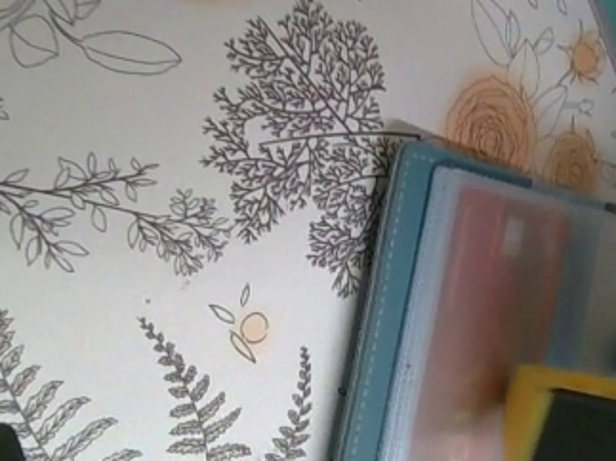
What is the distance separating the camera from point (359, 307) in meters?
0.195

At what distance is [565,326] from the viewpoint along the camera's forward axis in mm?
230

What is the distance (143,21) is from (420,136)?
0.268 ft

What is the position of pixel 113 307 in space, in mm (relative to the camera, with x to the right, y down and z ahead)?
(-39, 16, 157)

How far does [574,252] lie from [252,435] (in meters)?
0.116

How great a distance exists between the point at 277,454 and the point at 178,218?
0.065 meters

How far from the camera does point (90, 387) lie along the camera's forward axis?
15.7 cm

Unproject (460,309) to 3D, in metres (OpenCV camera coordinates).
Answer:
(0.041, 0.021, 0.199)

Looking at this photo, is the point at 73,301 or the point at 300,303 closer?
the point at 73,301

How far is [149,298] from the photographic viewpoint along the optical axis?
0.161 meters

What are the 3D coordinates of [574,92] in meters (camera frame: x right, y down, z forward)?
(0.088, -0.046, 0.236)

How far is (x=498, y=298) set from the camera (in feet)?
0.685

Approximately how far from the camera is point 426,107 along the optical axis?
199 mm

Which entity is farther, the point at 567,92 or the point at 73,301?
the point at 567,92

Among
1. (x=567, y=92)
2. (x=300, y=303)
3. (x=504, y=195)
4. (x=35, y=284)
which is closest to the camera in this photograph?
(x=35, y=284)

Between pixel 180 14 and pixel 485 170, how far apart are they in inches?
3.69

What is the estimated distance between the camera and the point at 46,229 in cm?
14.7

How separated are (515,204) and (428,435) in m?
0.068

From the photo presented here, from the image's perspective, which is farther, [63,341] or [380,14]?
[380,14]

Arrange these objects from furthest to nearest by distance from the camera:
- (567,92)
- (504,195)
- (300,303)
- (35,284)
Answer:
(567,92)
(504,195)
(300,303)
(35,284)

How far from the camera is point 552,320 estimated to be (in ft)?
0.739

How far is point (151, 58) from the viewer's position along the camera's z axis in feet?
0.506

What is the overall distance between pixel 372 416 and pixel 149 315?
0.210ft
